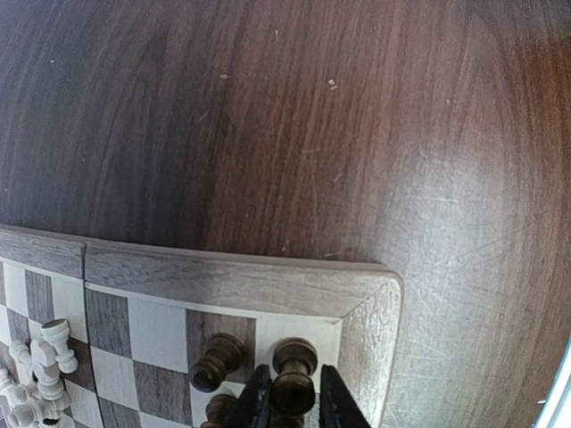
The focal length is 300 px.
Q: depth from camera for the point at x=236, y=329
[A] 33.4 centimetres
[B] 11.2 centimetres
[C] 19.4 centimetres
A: B
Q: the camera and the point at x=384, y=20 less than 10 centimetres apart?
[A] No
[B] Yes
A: A
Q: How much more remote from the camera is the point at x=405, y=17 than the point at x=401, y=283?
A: 2.3 centimetres
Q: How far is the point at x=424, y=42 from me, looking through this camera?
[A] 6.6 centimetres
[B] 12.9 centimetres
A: B
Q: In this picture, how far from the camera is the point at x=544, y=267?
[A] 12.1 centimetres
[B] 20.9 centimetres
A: A
